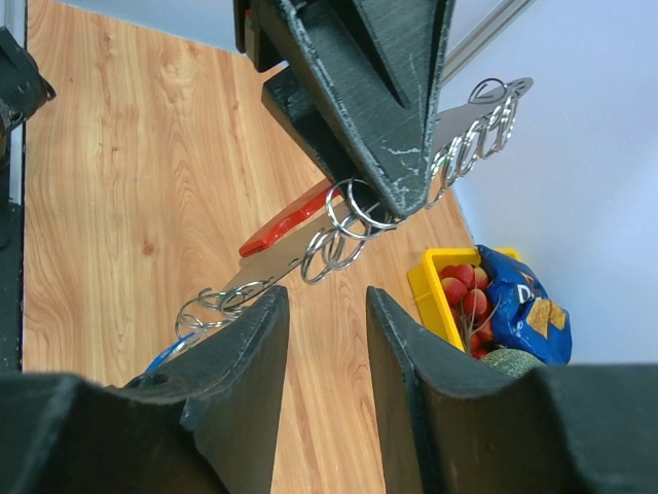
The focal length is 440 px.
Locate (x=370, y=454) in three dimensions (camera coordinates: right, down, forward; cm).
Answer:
(5.0, 25.1, 53.3)

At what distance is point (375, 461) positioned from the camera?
532 millimetres

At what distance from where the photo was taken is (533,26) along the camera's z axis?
78.0 cm

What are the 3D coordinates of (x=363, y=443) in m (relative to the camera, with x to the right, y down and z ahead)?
(0.042, 0.237, 0.534)

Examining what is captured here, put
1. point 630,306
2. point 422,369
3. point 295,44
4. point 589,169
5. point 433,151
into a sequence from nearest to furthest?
point 422,369
point 295,44
point 433,151
point 630,306
point 589,169

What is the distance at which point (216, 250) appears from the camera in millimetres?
536

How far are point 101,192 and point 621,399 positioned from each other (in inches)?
21.03

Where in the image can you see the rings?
(341,220)

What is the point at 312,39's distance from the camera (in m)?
0.139

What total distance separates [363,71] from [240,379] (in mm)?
108

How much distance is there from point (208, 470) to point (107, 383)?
40.9 centimetres

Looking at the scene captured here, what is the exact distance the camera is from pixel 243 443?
8.0 cm

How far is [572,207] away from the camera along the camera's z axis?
72.3cm

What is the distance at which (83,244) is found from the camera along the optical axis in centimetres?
45.3

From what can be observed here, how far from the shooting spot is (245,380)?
0.083 m

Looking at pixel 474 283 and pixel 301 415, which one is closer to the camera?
pixel 301 415

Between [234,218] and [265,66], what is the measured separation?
402 mm
